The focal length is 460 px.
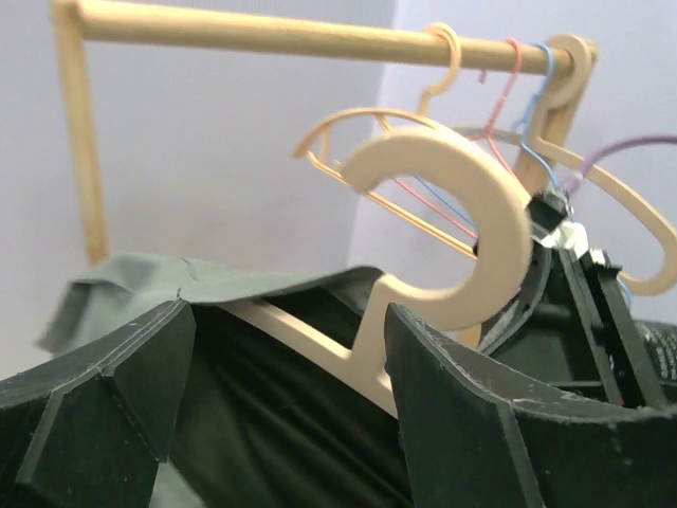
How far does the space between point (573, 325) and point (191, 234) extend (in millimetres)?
561

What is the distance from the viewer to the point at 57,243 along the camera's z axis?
1.698 ft

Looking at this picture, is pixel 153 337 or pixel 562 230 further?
pixel 562 230

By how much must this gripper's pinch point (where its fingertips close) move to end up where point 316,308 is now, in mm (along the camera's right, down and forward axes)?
(5, 11, 100)

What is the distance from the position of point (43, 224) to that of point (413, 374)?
20.79 inches

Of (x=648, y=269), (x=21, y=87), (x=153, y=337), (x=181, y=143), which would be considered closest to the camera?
(x=153, y=337)

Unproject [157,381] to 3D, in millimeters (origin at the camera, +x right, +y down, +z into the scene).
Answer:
(-46, 32, 111)

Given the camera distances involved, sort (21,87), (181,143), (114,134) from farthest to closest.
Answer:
(181,143) → (114,134) → (21,87)

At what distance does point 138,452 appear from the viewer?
99 mm

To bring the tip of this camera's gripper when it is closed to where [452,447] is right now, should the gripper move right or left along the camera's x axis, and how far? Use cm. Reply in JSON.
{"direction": "right", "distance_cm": 3.7}

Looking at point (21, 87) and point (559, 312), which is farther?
point (21, 87)

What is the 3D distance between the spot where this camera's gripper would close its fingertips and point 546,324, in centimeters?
14.3

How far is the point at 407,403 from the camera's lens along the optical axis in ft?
0.380

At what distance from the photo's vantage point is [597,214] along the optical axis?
0.704 metres

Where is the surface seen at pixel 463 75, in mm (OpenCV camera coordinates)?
(202, -290, 766)

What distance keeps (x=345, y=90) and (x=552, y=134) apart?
1.229ft

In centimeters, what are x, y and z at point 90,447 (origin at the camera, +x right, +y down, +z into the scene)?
(-4.4, 3.4, 7.7)

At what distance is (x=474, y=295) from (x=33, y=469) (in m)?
0.138

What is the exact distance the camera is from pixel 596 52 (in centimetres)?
52.1

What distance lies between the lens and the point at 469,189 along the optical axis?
154 millimetres

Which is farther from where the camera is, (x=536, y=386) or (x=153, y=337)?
(x=153, y=337)

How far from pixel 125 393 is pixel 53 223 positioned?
0.506 m

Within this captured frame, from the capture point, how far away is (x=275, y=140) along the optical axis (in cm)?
73.0

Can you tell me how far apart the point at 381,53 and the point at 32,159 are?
0.376 metres

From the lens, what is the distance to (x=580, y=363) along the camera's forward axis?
21.8cm

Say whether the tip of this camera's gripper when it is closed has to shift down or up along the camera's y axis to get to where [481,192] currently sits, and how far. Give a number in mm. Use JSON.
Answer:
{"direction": "up", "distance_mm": 38}

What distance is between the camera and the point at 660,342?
23.6 cm
